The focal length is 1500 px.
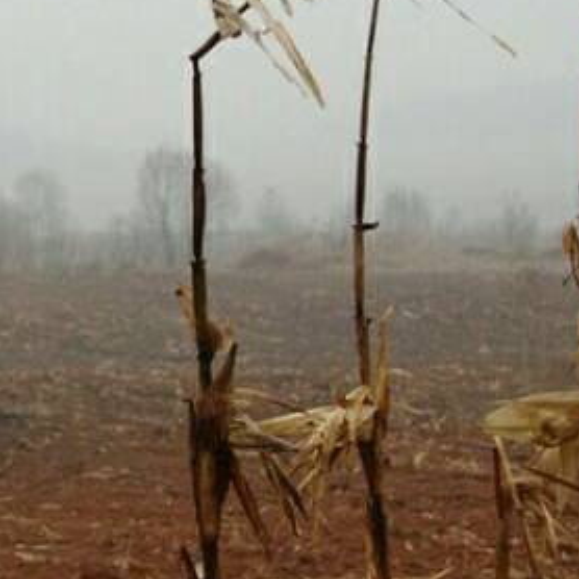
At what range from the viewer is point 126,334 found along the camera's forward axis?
2780cm

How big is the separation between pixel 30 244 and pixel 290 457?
70.8 metres

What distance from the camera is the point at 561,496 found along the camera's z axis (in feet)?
7.81

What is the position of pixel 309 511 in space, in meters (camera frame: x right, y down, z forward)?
(0.03, 0.31, 2.07)

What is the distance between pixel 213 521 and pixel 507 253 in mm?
50859

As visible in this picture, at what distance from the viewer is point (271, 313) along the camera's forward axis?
105 feet

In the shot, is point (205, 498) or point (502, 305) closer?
point (205, 498)

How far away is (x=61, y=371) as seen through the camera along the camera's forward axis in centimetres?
2093

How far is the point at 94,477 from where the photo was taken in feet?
40.9

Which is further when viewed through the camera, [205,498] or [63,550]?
[63,550]

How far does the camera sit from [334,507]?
424 inches

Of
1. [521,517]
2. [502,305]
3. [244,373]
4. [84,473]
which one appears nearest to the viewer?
[521,517]

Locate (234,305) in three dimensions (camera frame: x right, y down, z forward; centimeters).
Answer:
(-121, 35, 3331)

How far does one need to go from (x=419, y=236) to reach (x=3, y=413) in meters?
56.0

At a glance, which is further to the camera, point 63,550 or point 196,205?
point 63,550

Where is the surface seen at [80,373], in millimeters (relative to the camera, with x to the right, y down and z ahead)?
(-2785, 1135, 20331)

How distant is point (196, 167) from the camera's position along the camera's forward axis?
169cm

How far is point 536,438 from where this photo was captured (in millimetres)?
1763

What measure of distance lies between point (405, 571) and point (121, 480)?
4.67 metres

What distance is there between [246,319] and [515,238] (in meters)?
43.6

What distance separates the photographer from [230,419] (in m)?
1.79

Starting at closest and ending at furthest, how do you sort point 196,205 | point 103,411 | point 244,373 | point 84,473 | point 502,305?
point 196,205 → point 84,473 → point 103,411 → point 244,373 → point 502,305

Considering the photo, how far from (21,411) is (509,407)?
47.8ft
